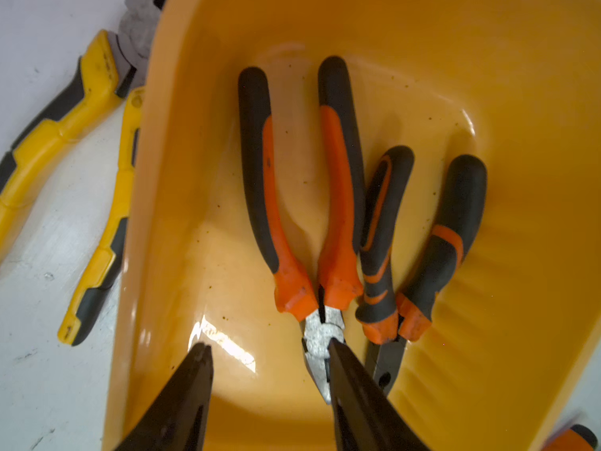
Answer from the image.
- left or right to line up w/ the pliers at column 316, row 312?
- right
- Along the direction of approach, how far does the pliers at column 316, row 312 lie ahead of the tips?
- about 3.5cm
